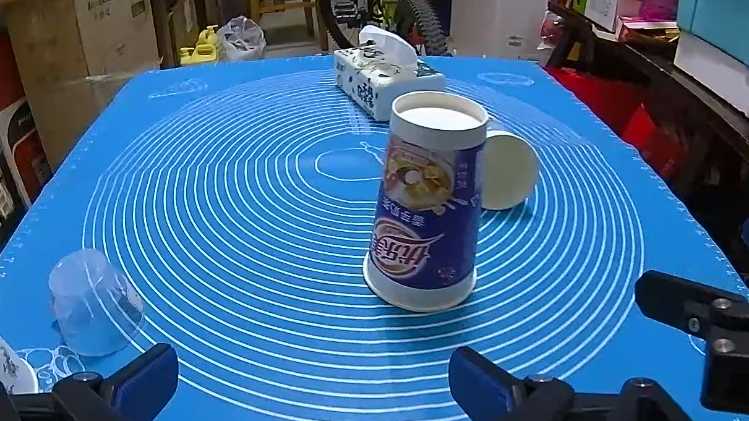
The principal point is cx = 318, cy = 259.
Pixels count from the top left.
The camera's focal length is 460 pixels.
Locate the tall purple paper cup in 3D relative to the camera. Output x, y, z in mm, where the axes are x forward, y right, z down. Answer: (253, 59, -18)
